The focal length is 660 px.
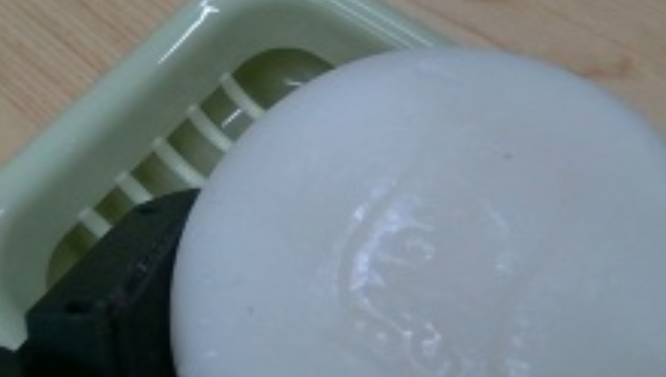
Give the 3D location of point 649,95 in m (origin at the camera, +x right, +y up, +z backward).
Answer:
(0.069, 0.020, -0.141)

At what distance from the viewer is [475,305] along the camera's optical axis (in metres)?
0.063

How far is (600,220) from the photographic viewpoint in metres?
0.067

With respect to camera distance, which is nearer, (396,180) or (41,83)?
(396,180)

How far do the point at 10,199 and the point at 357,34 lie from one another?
0.062 m

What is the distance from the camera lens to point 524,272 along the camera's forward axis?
0.211ft

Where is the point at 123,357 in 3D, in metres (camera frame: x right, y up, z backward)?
(-0.021, -0.017, -0.069)

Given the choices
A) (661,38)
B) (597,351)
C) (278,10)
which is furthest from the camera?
(661,38)

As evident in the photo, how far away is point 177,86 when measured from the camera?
0.388ft

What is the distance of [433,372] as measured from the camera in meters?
0.061

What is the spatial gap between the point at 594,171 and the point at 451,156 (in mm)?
16

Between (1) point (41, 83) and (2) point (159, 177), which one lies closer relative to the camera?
(2) point (159, 177)

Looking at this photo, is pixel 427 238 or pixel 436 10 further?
pixel 436 10

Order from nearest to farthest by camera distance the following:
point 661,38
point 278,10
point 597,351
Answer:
point 597,351 → point 278,10 → point 661,38

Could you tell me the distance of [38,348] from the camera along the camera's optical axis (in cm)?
6.8

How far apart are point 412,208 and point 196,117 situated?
66mm

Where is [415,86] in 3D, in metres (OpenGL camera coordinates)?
(0.009, 0.012, -0.075)

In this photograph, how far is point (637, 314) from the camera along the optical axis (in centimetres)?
6.3

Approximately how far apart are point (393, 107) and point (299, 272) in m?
0.021

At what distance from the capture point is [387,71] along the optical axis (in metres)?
0.077

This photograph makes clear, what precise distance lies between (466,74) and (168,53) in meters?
0.060

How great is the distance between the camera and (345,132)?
0.241 ft

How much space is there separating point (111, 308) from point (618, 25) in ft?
0.426
